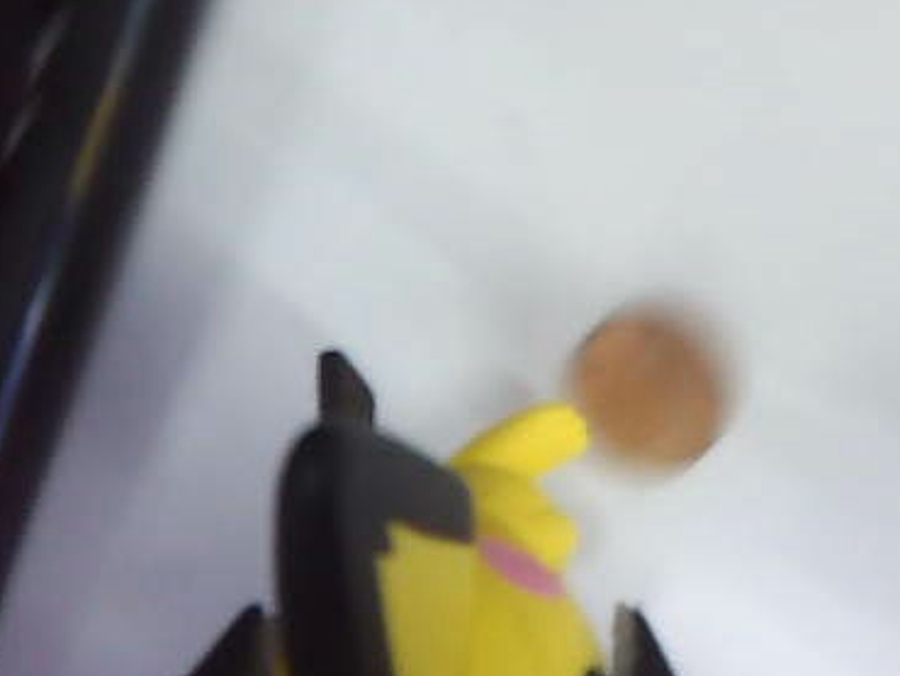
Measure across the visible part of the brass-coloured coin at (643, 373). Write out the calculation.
Real size ~ 2.0 cm
Endpoints: (610, 317), (695, 459)
Size in pixels = sqrt((695 - 610)**2 + (459 - 317)**2) = 165 px
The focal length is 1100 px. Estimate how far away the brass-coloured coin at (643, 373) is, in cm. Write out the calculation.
Depth = focal length * real size / size in pixels = 1100 * 2.0 / 165 = 13.3 cm
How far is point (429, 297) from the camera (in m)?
0.141
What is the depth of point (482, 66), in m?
0.139
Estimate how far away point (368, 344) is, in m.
0.143
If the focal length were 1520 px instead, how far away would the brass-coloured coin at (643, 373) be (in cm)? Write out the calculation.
Depth = focal length * real size / size in pixels = 1520 * 2.0 / 165 = 18.4 cm
